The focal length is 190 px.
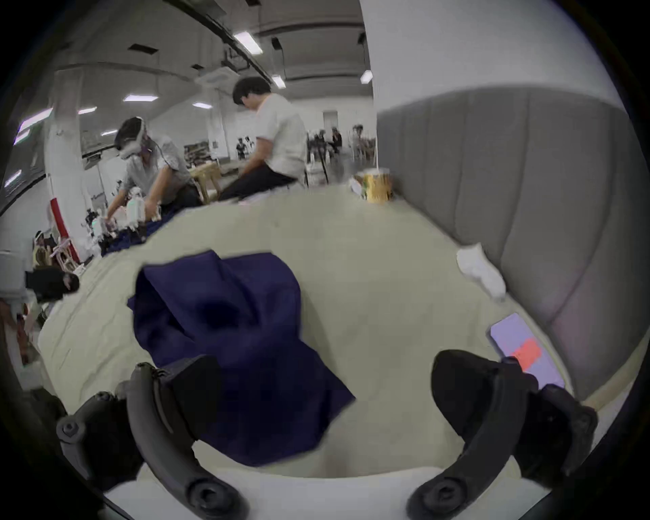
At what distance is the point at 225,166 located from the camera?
658.4cm

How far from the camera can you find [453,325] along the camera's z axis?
0.742 feet

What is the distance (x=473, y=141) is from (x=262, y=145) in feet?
3.30

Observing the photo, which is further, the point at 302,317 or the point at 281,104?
the point at 281,104

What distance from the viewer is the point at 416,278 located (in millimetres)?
318

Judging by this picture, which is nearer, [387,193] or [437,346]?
[437,346]

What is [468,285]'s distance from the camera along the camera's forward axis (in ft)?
0.94

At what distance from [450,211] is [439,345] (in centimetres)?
34.8

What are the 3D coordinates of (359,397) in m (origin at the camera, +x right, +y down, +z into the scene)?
(0.036, 0.146, 0.169)

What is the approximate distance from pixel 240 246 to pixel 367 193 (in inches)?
18.48

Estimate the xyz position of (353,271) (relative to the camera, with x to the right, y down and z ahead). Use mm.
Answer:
(52, 20, 349)

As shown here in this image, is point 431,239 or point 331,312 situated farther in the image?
point 431,239

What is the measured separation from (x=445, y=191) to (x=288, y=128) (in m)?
0.92

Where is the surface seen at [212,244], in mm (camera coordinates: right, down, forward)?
(-316, -44, 483)

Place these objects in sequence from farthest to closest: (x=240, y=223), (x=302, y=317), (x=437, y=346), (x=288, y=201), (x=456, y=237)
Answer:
(x=288, y=201) > (x=240, y=223) > (x=456, y=237) > (x=302, y=317) > (x=437, y=346)

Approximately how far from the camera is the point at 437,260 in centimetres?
35.7

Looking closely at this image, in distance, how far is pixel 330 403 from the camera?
16.6cm

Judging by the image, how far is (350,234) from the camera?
0.47m

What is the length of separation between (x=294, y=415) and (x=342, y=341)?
0.11 meters

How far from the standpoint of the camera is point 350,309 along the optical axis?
275 mm

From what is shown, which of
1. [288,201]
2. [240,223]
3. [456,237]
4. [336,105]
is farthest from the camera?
[336,105]

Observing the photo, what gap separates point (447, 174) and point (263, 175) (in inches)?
37.44

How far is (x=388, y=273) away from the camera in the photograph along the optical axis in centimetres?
33.8
